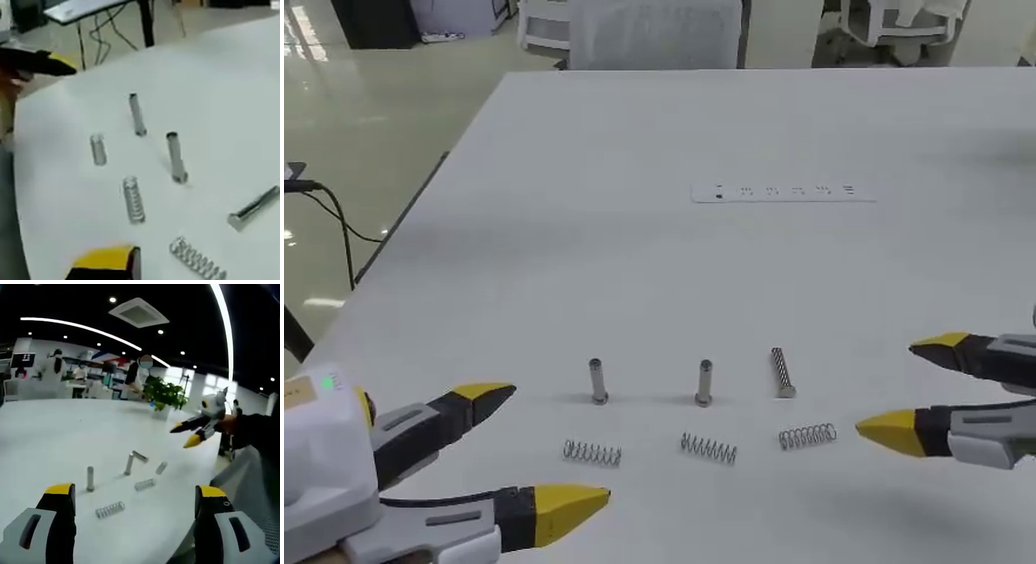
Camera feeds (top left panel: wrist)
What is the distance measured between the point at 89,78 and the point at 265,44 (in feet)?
1.396

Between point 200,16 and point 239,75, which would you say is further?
point 200,16

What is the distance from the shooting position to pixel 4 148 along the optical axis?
0.433 metres

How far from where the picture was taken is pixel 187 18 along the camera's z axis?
3979mm

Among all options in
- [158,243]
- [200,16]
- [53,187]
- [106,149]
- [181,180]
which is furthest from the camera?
[200,16]

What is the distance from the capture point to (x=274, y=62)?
474mm

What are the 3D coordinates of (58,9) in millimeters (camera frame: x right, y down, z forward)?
(-271, -370, 703)

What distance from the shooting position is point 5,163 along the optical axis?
400 millimetres

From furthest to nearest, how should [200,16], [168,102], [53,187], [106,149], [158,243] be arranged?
[200,16]
[168,102]
[106,149]
[53,187]
[158,243]

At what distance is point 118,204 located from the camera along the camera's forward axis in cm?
27.6

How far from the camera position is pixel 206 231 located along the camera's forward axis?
0.726ft

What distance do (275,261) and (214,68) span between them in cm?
40.3

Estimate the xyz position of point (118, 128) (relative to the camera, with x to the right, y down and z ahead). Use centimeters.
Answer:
(-3.2, -1.6, 39.1)

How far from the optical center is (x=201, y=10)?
4.311m

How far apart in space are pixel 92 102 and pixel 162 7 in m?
4.846

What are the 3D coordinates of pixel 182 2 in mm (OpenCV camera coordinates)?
(647, -2570, 4523)

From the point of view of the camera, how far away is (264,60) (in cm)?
48.6

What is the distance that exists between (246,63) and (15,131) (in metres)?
0.477

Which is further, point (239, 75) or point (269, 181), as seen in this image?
point (239, 75)

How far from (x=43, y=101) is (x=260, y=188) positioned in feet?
1.571

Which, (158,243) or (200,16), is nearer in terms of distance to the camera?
(158,243)

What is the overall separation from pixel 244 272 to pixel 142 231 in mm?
100

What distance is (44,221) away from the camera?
0.922 ft
